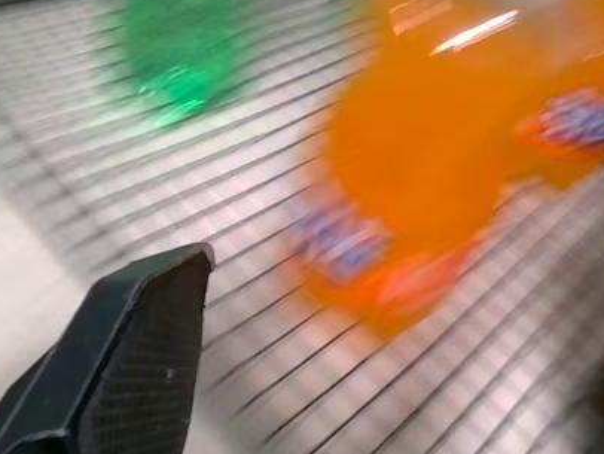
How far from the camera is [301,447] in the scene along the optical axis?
18.6 centimetres

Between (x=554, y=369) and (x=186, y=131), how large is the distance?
7.51 inches

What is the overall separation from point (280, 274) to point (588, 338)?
131 millimetres

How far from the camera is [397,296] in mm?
193

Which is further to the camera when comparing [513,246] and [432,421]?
[513,246]

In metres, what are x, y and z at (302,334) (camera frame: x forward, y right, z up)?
(0.214, 0.000, -0.039)

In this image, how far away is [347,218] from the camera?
180mm

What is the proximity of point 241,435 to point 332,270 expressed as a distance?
0.060m

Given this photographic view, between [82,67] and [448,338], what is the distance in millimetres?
213

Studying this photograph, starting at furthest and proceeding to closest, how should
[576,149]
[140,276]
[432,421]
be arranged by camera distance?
[576,149]
[432,421]
[140,276]

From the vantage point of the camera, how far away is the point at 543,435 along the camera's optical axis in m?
0.200

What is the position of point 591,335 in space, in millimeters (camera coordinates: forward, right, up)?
(236, 122, -46)

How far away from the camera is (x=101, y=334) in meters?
0.069

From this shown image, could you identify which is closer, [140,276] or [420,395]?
[140,276]

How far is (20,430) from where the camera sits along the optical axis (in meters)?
0.060

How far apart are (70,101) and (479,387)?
0.216m

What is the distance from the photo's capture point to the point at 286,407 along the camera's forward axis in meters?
0.194

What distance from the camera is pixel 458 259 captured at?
7.36 inches

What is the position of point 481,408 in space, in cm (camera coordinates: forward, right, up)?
(20.5, 6.4, -6.5)

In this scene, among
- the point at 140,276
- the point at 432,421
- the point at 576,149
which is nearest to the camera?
the point at 140,276

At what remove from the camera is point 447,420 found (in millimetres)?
199

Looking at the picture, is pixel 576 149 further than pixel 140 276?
Yes
